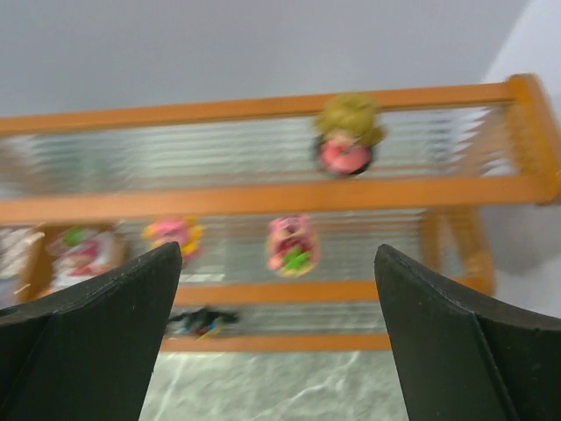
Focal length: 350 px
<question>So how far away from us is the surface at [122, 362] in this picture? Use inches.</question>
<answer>3.9 in.</answer>
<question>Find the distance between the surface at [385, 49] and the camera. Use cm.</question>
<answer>45.3 cm.</answer>
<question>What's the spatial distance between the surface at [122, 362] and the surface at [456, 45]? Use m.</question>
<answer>0.495 m.</answer>
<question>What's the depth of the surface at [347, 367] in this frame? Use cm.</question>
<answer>46.1 cm.</answer>
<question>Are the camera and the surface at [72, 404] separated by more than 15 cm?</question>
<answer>No.</answer>
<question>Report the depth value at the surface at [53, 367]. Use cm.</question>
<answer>7.1 cm.</answer>
